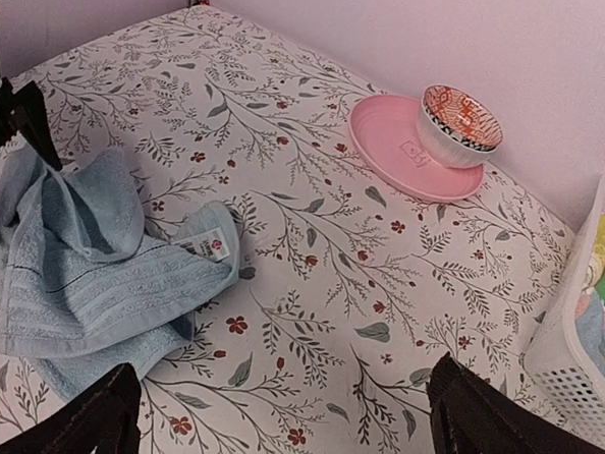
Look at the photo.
In a list sorted by increasing x-coordinate, would an object exactly at the image centre come after or before the blue cloth located at 97,295? Return JSON. -> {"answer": "after"}
If the image centre were the origin and the x-axis pointed right, would the white basket located at 556,361's x value be negative or positive? Return JSON. -> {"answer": "positive"}
